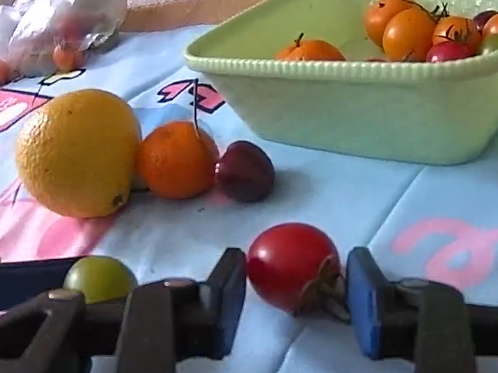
Input: For the log: distance between the red cherry tomato at 292,261 and the dark purple fruit at 245,170?
a. 25.9 centimeters
b. 12.6 centimeters
c. 18.1 centimeters
d. 8.8 centimeters
Output: d
Input: Can you estimate how wide the dark purple fruit at 245,170 actually is?
a. 2.7 centimeters
b. 4.1 centimeters
Output: a
Input: How wide must the gripper open to fit around the red cherry tomato at 292,261?
a. 2.6 centimeters
b. 4.8 centimeters
Output: a
Input: Distance of the red cherry tomato at 292,261 from the lens?
a. 20.6 centimeters
b. 13.8 centimeters
c. 9.3 centimeters
Output: b
Input: From the camera, how far is the dark purple fruit at 245,170?
a. 22.2 centimeters
b. 43.3 centimeters
Output: a
